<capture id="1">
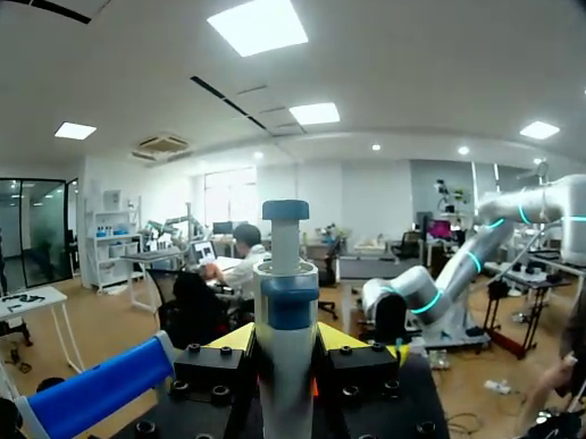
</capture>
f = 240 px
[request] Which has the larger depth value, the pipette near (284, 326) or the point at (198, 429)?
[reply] The pipette near (284, 326).
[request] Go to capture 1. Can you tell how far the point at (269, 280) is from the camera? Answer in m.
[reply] 0.09 m.
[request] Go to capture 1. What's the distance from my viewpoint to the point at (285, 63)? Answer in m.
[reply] 1.91 m.
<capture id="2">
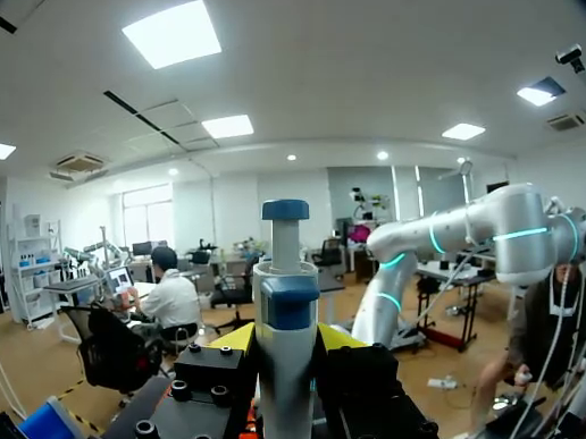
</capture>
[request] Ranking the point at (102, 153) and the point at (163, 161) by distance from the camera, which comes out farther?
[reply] The point at (163, 161).
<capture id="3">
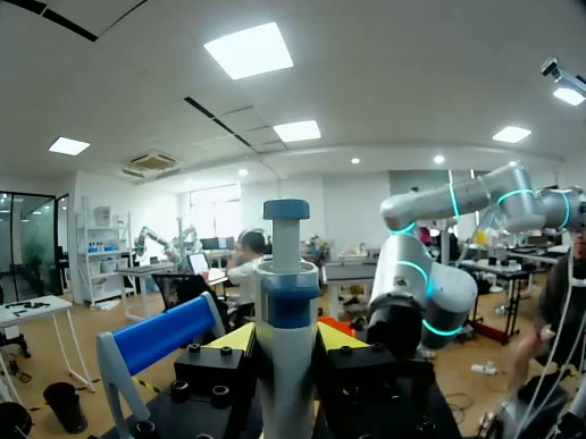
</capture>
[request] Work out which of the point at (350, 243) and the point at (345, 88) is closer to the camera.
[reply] The point at (345, 88).
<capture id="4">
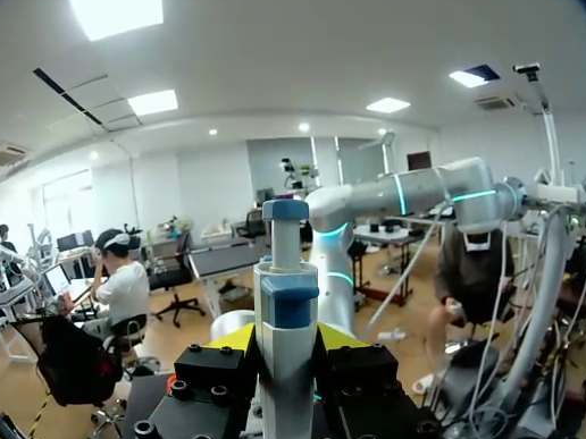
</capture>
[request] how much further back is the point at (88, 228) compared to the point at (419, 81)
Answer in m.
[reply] 1.24 m.
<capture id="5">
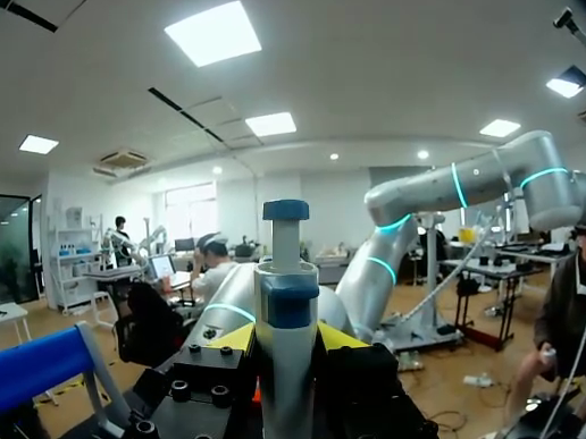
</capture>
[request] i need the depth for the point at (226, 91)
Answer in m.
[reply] 2.21 m.
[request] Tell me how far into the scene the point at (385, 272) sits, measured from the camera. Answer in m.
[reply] 0.42 m.
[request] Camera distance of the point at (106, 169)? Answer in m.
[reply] 3.52 m.
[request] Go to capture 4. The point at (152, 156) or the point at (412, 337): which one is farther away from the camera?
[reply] The point at (152, 156).
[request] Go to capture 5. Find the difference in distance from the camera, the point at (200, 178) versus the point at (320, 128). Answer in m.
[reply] 1.69 m.
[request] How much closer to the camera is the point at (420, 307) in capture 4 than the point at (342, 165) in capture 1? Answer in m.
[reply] 3.06 m.
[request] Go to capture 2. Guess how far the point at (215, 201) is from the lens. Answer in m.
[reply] 5.02 m.
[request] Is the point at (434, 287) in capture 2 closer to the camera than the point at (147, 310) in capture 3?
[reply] No.
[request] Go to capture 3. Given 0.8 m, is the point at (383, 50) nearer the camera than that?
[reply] No.
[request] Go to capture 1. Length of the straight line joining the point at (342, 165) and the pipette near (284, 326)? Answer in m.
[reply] 5.36 m.
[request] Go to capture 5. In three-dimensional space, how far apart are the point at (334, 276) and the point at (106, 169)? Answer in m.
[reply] 4.45 m.
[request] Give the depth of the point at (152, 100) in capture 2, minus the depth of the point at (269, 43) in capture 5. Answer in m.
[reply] 0.35 m.
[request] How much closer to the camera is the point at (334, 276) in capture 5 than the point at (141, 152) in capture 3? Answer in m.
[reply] 1.31 m.
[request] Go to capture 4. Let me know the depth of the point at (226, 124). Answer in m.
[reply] 3.92 m.
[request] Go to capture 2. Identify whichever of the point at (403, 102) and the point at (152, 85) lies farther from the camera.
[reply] The point at (403, 102).
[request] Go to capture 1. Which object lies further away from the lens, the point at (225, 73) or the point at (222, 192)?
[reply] The point at (222, 192).
